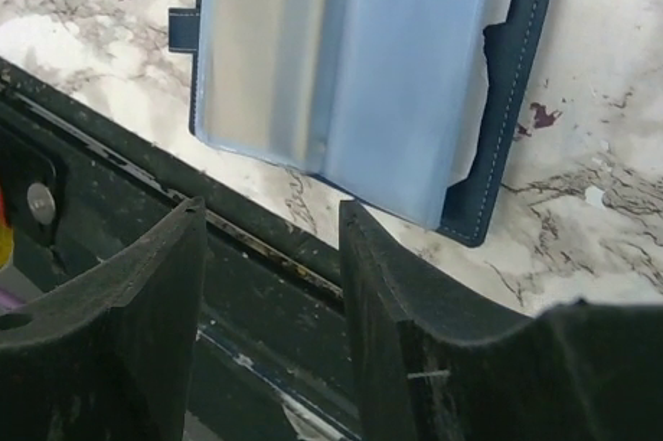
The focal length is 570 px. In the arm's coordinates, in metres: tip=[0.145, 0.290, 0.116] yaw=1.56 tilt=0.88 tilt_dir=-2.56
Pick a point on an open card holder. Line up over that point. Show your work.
Open card holder: pixel (361, 92)
Spot straight below the gripper: (395, 159)
Error right in the picture: about -0.018 m
Error up in the picture: about 0.024 m
Picture right, in the arm's axes = (cos(yaw), sin(yaw)) = (cos(1.56), sin(1.56)) = (0.011, 1.000)
Picture up, in the arm's axes = (-sin(yaw), cos(yaw)) = (-1.000, 0.011)
Move = error right * picture right + error up * picture up = -0.018 * (0.011, 1.000) + 0.024 * (-1.000, 0.011) = (-0.024, -0.018) m
New position = tip + move = (0.145, 0.290) + (-0.024, -0.018) = (0.121, 0.272) m
Distance to move = sqrt((-0.024)^2 + (-0.018)^2) = 0.030 m
Lined up to begin with (within 0.02 m)? 0.030 >= 0.02, so no
